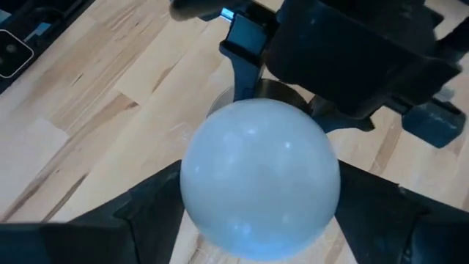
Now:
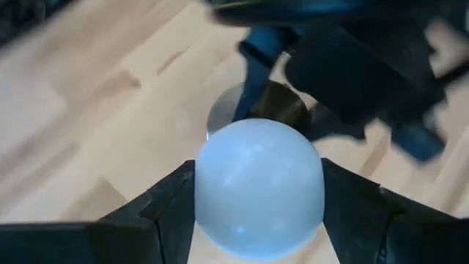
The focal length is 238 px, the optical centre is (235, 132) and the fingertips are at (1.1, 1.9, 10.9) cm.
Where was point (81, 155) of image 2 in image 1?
[87, 183]
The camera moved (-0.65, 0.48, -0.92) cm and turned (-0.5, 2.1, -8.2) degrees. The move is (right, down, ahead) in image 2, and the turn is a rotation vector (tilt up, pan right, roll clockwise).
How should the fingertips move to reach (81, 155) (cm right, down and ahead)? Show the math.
In image 1: (87, 183)
Lens distortion: small
Without the rotation = (87, 183) rotated by (0.5, -2.1, 8.2) degrees = (69, 159)
Shift in x = 69 − 81 = -12 px
Pixels from centre = 69 − 235 = -166 px
Depth = (focal length × move right − pixels from centre × move ahead) ÷ shift = (238 × (-0.65) − (-166) × (-0.92)) ÷ (-12) = (-154.7 − 152.72) ÷ (-12) = -307.42 ÷ (-12) = 25.6 cm
Right of the camera ≈ -16.7 cm
Down from the camera ≈ 2.4 cm
From the fingertips = (right, down, depth) − fingertips = (-16.7, 2.4, 25.6) − (1.1, 1.9, 10.9) = (-17.8, 0.5, 14.7) cm
Would the fingertips close on that exact spot? no
